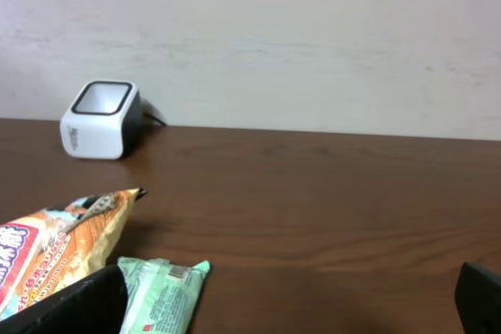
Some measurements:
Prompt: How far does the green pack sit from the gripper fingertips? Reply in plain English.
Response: Around 18.7 centimeters to the green pack.

